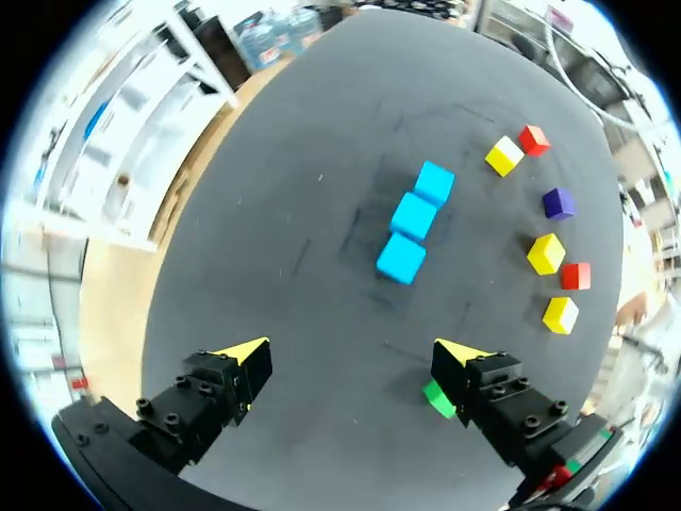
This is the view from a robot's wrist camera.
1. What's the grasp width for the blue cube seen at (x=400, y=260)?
0.032 m.
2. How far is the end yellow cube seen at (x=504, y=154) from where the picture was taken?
0.174 m.
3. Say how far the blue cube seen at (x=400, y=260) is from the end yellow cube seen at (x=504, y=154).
0.165 m.
